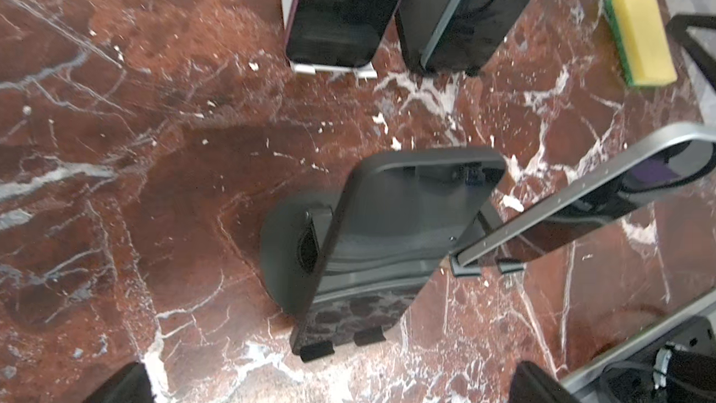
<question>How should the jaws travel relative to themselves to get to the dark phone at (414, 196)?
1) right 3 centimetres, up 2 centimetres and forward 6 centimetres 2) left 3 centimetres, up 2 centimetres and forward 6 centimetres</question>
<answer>1)</answer>
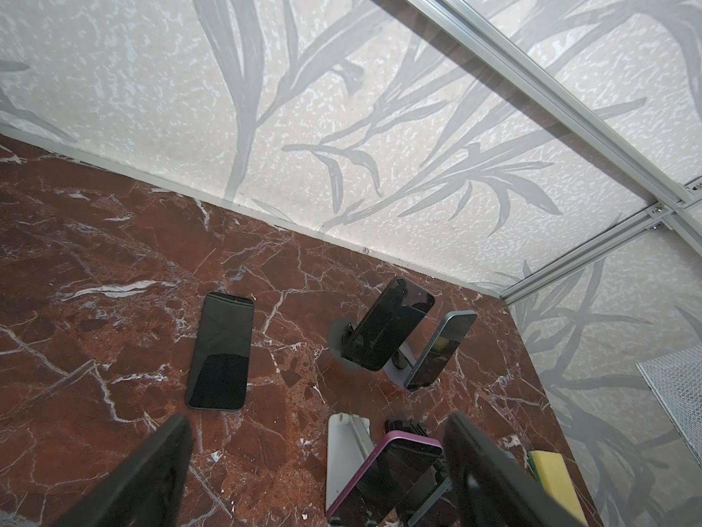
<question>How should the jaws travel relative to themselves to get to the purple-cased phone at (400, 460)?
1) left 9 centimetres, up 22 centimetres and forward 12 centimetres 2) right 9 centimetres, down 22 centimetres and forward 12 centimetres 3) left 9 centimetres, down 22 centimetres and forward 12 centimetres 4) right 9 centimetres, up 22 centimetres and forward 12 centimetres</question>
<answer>2)</answer>
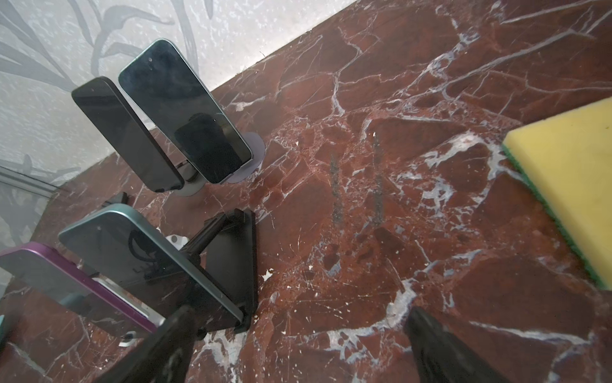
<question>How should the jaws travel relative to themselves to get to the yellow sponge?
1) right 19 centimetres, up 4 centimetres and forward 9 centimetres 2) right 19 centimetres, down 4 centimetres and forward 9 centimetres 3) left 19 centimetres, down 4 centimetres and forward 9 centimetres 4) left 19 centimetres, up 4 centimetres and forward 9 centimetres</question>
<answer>1)</answer>
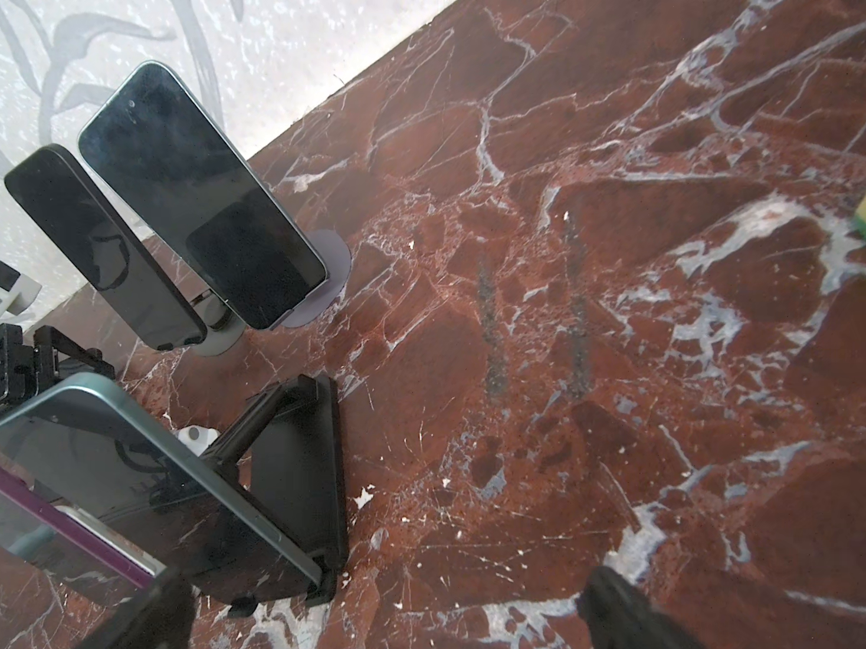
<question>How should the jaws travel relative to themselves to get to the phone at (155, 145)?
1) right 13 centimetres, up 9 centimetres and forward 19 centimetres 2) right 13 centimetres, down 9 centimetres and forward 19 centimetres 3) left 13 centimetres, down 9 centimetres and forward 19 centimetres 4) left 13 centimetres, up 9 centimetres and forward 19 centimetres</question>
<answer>4)</answer>
